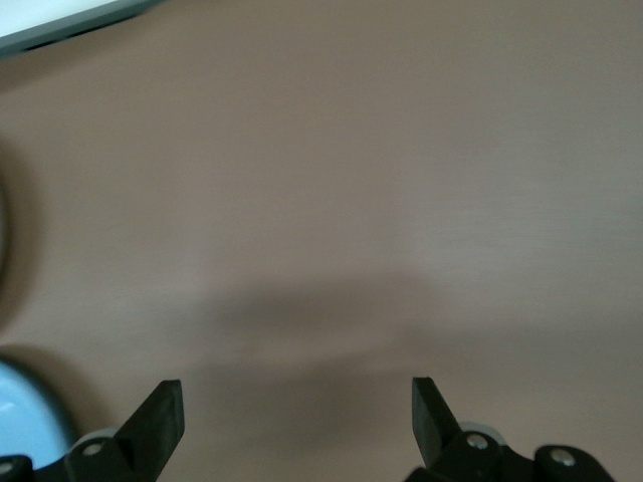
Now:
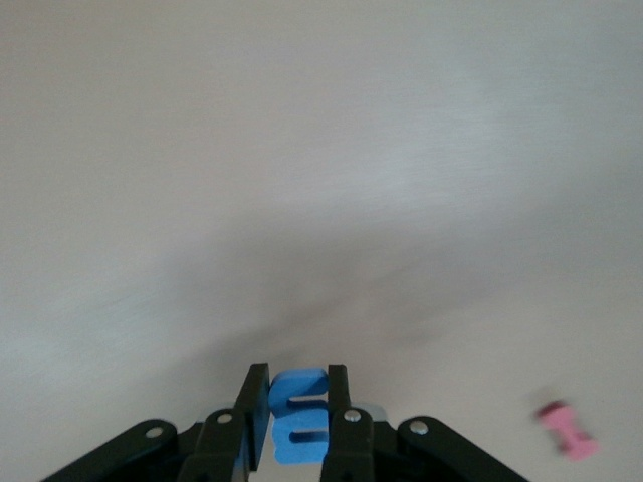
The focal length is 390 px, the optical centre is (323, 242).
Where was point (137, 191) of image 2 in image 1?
[467, 195]
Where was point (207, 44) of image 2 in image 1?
[583, 88]
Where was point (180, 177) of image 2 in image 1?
[515, 196]
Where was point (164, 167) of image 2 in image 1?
[502, 182]
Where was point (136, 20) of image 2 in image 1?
[520, 50]
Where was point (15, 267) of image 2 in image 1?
[321, 227]
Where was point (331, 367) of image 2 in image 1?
on the gripper
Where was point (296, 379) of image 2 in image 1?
moved
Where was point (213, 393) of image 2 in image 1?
[474, 412]
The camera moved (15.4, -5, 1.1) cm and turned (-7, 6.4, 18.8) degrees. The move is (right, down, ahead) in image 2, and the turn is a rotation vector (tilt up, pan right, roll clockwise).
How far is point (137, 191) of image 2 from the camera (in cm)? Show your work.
In image 1: (467, 195)
Lens distortion: small
With the camera's turn undone = (467, 195) rotated by (7, -6.4, -18.8) degrees = (393, 112)
Shift in x = 393 - 137 = 256 px
Pixels from centre = 393 - 323 = 70 px
Depth = (focal length * move right - pixels from centre * move ahead) / shift = (390 * 15.4 - 70 * 1.1) / 256 = (6006 - 77) / 256 = 5929 / 256 = 23.2 cm
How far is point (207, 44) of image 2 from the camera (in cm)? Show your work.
In image 1: (583, 88)
Lens distortion: small
With the camera's turn undone = (583, 88) rotated by (7, -6.4, -18.8) degrees = (470, -30)
Shift in x = 470 - 207 = 263 px
Pixels from centre = 470 - 323 = 147 px
Depth = (focal length * move right - pixels from centre * move ahead) / shift = (390 * 15.4 - 147 * 1.1) / 263 = (6006 - 161.7) / 263 = 5844.3 / 263 = 22.2 cm
